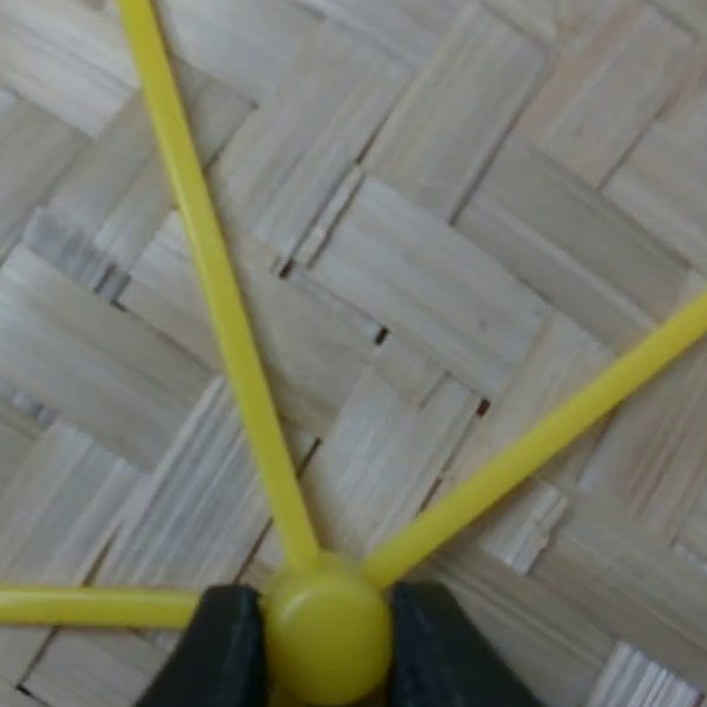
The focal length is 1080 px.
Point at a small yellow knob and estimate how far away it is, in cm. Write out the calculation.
Pixel: (326, 607)
Opposite edges: (266, 634), (391, 626)
Size in pixels = sqrt((391 - 266)**2 + (634 - 626)**2) = 125 px
Real size ~ 1.2 cm
Depth = focal length * real size / size in pixels = 1080 * 1.2 / 125 = 10.4 cm
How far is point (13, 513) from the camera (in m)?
0.123
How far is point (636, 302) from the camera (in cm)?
13.3
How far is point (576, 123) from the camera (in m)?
0.135
